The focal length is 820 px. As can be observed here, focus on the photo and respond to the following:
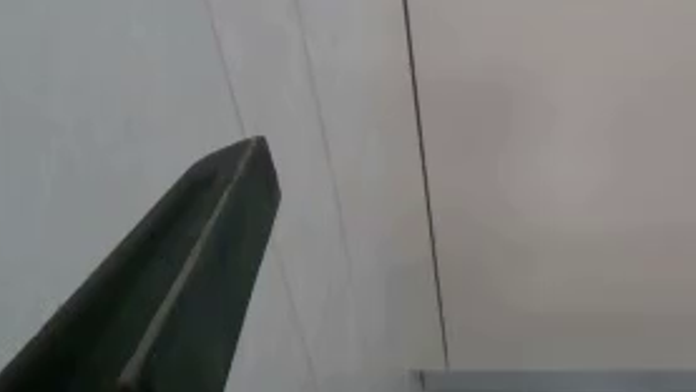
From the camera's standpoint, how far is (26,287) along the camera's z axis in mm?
186

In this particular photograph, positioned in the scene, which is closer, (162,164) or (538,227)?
(162,164)

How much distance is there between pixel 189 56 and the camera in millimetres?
261

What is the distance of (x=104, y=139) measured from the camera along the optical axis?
0.215 meters

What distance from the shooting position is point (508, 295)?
66.2 centimetres

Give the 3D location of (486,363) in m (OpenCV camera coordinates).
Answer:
(0.123, 0.149, 0.723)

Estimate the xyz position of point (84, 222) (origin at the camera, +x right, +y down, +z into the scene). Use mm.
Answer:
(-60, 6, 207)

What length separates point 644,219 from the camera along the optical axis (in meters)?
0.589

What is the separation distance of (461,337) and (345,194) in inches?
10.87

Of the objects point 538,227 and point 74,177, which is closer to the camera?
point 74,177

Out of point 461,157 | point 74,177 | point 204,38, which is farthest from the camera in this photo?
point 461,157

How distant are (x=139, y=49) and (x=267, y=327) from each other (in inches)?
5.62

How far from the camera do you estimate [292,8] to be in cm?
36.9

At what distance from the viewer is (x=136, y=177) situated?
0.232 m

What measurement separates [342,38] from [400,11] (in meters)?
0.059

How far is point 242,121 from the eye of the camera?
306 mm

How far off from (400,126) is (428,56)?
2.33 inches

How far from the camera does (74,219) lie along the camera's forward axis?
20.4cm

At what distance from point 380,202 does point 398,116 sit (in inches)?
2.50

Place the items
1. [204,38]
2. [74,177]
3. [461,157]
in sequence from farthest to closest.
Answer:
[461,157] > [204,38] > [74,177]

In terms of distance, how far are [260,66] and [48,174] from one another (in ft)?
0.467

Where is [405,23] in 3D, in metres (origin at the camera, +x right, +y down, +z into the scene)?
(0.037, -0.108, 0.516)

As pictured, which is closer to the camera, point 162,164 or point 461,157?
point 162,164
